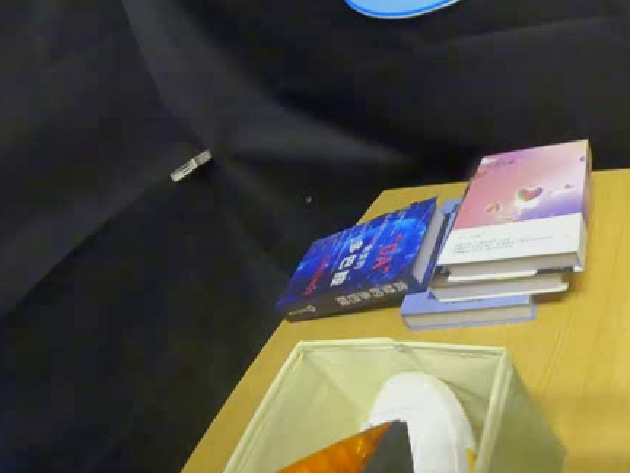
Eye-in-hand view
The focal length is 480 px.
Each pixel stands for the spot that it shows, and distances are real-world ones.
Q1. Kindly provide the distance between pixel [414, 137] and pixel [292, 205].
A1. 396 millimetres

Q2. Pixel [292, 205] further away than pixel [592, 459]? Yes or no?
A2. Yes

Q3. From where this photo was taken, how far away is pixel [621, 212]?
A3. 539 millimetres

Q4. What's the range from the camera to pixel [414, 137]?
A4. 874 millimetres

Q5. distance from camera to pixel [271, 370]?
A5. 662 millimetres

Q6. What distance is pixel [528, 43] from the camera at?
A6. 621 millimetres

